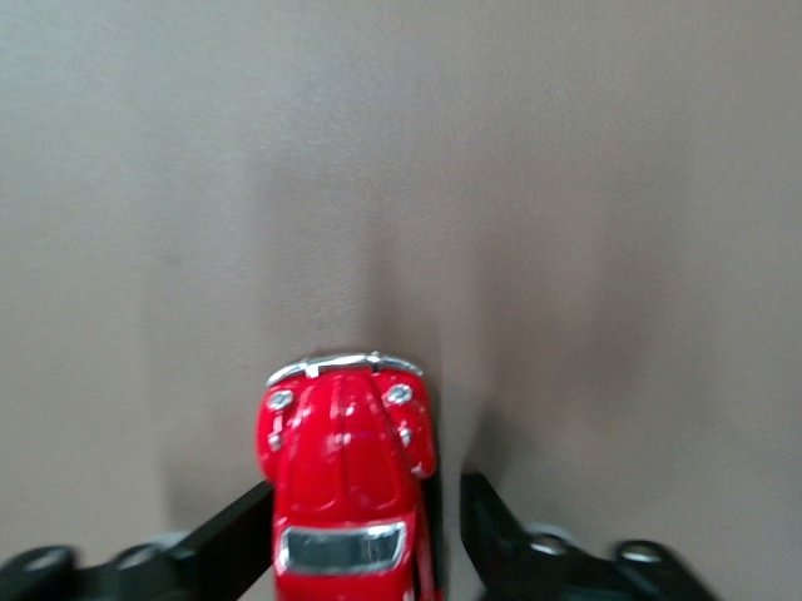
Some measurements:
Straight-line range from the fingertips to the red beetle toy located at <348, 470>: 50 millimetres.
